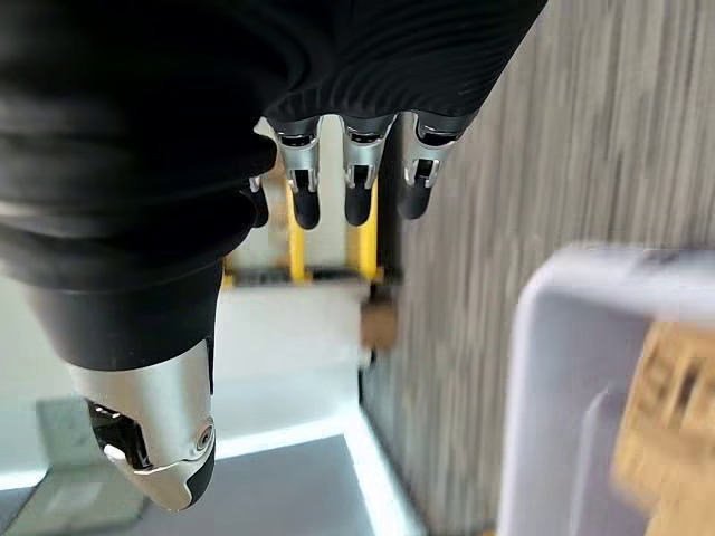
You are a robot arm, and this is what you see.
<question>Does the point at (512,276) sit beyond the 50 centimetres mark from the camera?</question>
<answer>Yes</answer>
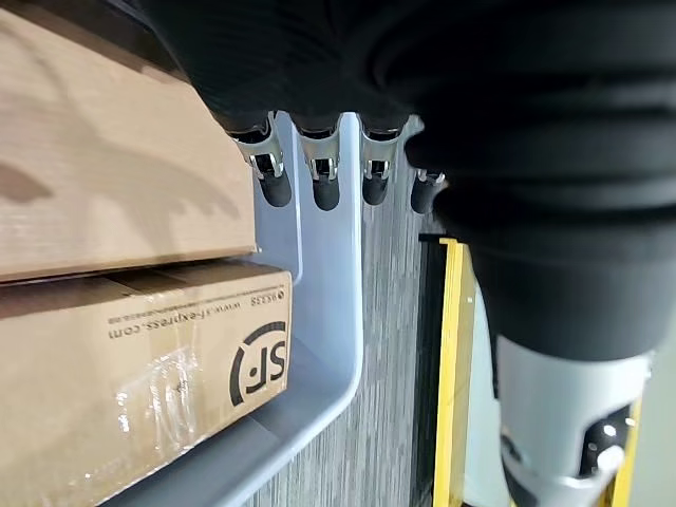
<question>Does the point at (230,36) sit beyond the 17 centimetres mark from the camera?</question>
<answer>No</answer>
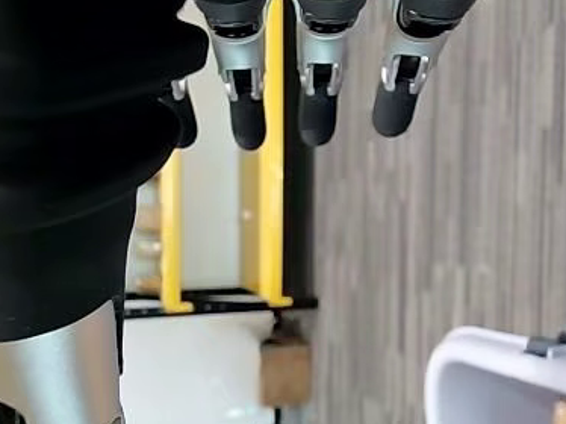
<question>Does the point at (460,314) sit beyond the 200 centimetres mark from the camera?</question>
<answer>No</answer>
